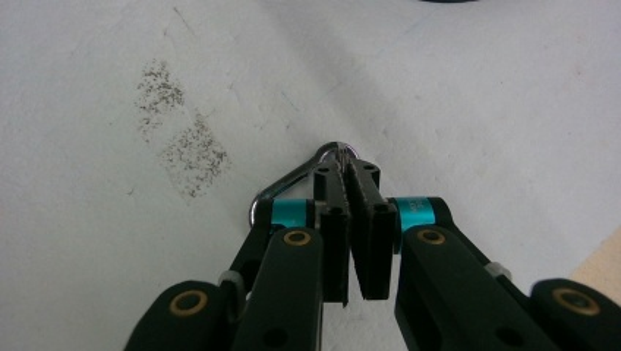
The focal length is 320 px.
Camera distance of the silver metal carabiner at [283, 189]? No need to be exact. About 12 centimeters
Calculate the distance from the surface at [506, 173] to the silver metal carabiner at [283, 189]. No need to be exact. About 9 centimeters
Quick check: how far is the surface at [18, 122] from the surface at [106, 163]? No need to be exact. About 4 centimeters
